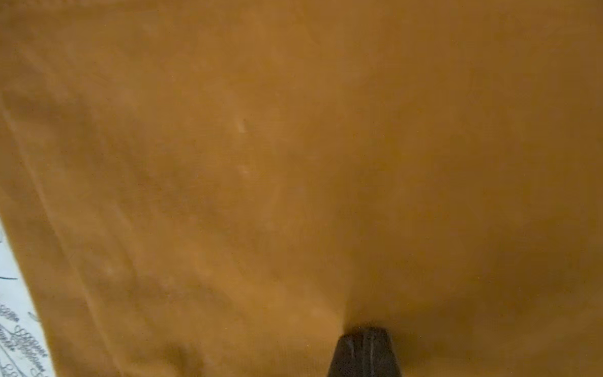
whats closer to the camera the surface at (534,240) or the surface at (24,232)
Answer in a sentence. Looking at the surface at (534,240) and the surface at (24,232), what sits nearer the lens is the surface at (534,240).
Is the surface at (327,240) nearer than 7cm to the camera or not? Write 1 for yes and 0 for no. 0
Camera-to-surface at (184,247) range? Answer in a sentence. Along the camera's viewing axis, the surface at (184,247) is 10.5cm out.
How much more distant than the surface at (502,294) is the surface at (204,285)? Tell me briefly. Depth-wise, the surface at (204,285) exceeds the surface at (502,294) by 2.0cm.
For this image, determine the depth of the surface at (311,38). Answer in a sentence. In camera coordinates, the surface at (311,38) has a depth of 7.7cm.
